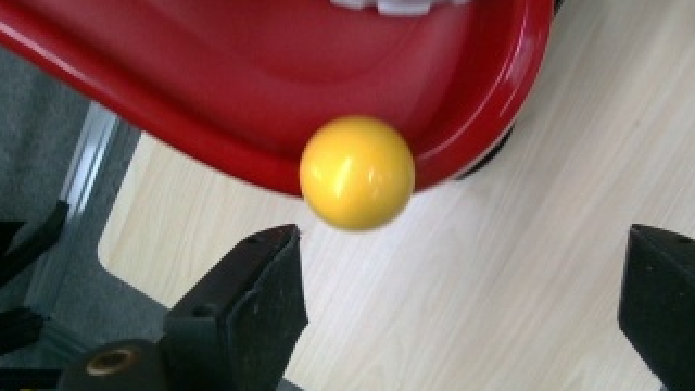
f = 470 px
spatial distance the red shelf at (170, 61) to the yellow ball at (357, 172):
7 centimetres
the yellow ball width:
3 centimetres
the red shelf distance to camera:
13 centimetres
